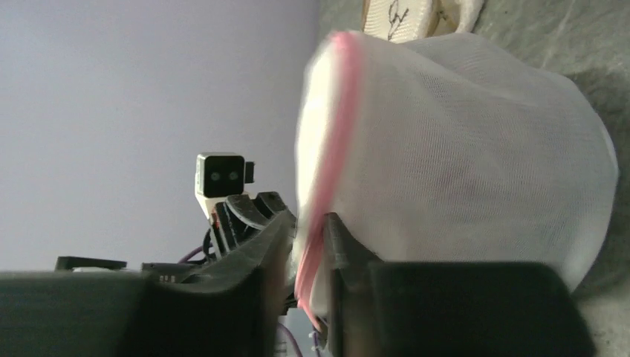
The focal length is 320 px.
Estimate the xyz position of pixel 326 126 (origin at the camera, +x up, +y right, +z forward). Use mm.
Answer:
(21, 2, 136)

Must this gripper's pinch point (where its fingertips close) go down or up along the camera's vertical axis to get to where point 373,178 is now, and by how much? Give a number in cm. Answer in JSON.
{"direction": "up", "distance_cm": 1.8}

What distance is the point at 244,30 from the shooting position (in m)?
0.815

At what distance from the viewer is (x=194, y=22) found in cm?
78.2

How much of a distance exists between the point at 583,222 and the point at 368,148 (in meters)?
0.112

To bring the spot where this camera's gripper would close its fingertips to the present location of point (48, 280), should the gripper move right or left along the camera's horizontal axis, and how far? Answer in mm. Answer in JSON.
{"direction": "left", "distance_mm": 23}

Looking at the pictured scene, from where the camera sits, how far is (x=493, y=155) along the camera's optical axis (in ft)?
0.459

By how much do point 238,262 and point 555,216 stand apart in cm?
14.5

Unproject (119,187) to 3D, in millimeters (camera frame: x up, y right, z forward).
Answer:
(-25, -463, 736)

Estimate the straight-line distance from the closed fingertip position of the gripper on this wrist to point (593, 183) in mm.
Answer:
136

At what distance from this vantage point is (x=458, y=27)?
0.920 ft

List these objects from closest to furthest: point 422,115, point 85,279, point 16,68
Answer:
point 85,279, point 422,115, point 16,68

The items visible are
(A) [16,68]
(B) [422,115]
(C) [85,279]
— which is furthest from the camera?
(A) [16,68]

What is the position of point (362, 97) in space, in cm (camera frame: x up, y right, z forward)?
(3.3, 1.7, 13.4)

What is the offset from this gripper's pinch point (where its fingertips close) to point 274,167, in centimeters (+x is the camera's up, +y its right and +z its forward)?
(4.3, -11.4, 68.6)

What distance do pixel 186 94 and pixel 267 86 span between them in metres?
0.198

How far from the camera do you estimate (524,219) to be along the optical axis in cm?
14.5

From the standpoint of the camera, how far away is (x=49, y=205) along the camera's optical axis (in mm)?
697

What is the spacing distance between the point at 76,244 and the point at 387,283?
2.909ft

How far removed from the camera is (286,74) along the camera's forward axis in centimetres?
84.5

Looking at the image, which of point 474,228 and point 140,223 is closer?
point 474,228

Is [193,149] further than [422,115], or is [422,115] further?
[193,149]

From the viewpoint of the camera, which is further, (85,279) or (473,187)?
(473,187)

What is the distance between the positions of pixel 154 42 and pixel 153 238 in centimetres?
46.5

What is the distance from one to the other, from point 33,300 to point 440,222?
13.5 cm

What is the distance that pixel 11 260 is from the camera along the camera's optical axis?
67.8 centimetres

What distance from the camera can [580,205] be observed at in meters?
0.150
